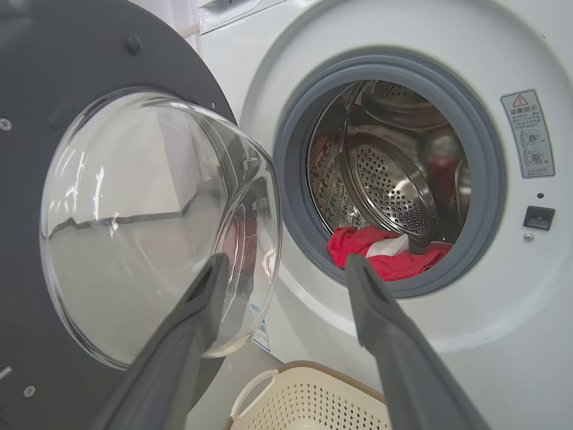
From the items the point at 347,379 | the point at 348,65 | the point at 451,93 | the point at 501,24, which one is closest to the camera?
the point at 501,24

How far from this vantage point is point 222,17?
467mm

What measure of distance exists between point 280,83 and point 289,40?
0.188ft

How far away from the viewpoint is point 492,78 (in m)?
0.28

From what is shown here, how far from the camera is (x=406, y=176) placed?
734 mm

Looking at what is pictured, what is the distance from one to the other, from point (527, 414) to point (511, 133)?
32.4 centimetres

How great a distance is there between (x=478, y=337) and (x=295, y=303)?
304mm

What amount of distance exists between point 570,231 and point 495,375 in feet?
0.63

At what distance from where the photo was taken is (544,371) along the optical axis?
303 millimetres

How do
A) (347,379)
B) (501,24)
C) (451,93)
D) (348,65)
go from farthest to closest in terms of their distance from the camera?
(347,379), (348,65), (451,93), (501,24)

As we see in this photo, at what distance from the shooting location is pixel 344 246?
0.52 meters

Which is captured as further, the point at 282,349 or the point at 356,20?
the point at 282,349

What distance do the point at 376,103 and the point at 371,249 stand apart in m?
0.40

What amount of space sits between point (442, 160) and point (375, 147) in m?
0.17

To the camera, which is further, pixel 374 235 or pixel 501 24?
pixel 374 235

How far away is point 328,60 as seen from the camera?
0.39m

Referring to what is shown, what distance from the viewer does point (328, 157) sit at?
783 mm

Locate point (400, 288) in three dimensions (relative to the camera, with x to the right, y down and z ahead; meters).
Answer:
(0.160, 0.104, 0.414)

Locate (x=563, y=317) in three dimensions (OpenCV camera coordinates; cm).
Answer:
(27.2, 10.0, 27.9)

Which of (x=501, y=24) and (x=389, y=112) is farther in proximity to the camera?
(x=389, y=112)

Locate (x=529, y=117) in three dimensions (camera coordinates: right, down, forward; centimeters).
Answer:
(21.9, -8.8, 27.2)

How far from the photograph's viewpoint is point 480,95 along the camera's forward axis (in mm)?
294

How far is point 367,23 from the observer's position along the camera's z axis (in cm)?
34.3
